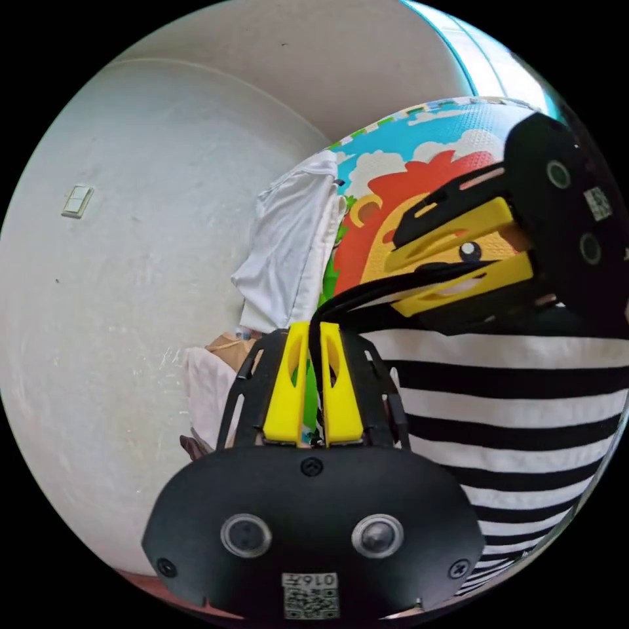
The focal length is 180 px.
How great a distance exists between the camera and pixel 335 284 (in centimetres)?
33.5

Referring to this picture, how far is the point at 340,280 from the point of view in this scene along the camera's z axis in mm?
328

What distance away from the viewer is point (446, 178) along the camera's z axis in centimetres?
18.9

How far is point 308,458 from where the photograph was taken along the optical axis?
1.87 inches

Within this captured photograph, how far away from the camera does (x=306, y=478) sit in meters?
0.042
